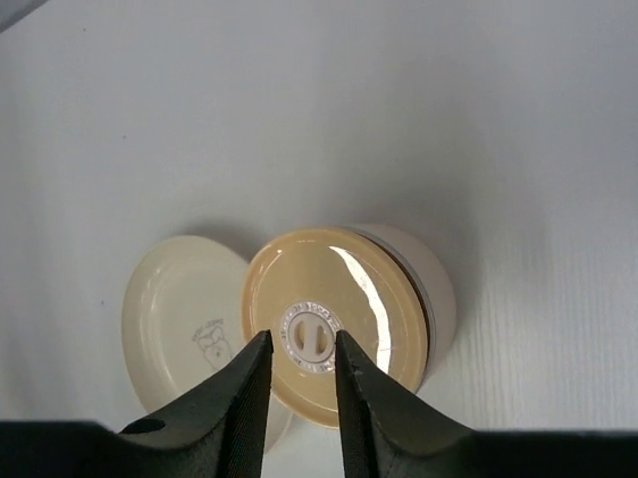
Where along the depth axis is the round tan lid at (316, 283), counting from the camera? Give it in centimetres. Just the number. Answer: 24.1
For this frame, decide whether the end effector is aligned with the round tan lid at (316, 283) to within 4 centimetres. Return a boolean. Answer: false
